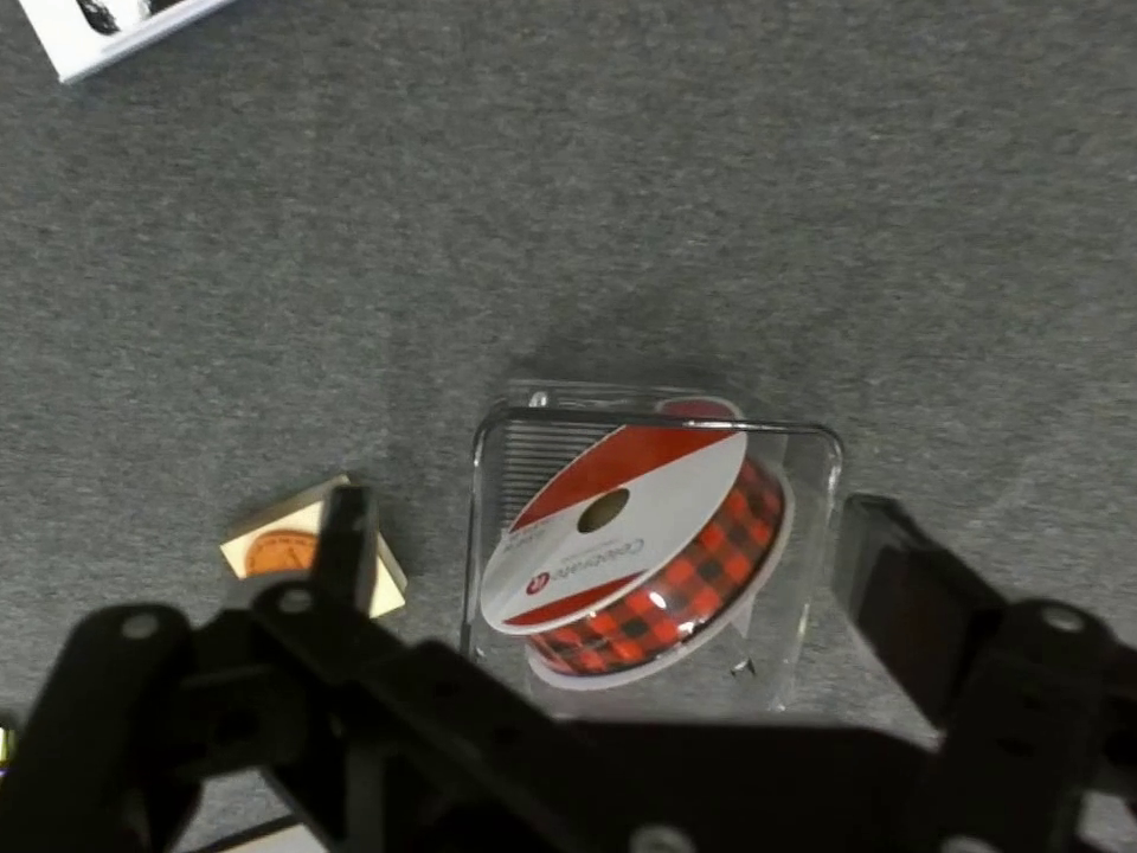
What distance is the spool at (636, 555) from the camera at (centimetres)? 23.2
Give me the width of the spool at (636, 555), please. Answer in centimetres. 8.4
